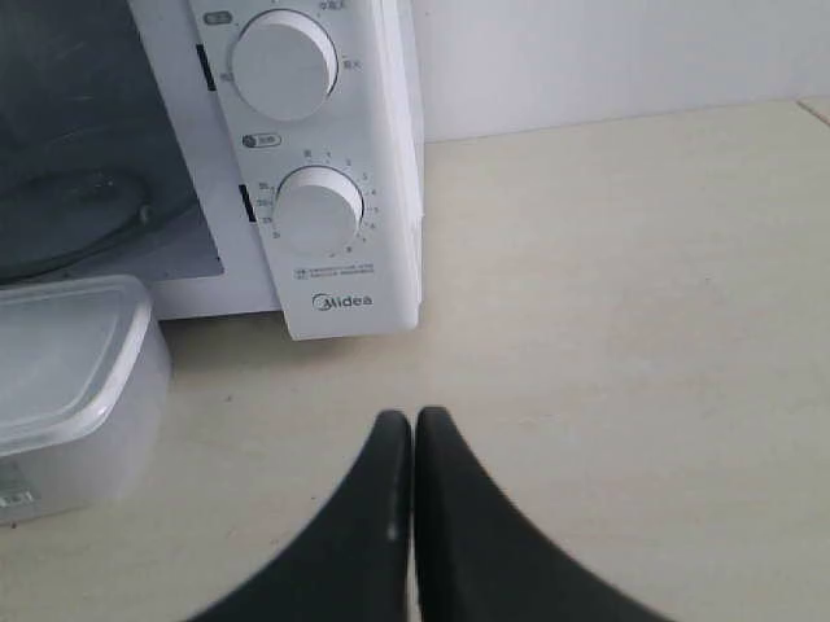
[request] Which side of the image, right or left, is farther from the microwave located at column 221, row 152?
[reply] right
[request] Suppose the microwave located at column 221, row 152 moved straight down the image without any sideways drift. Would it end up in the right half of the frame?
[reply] no
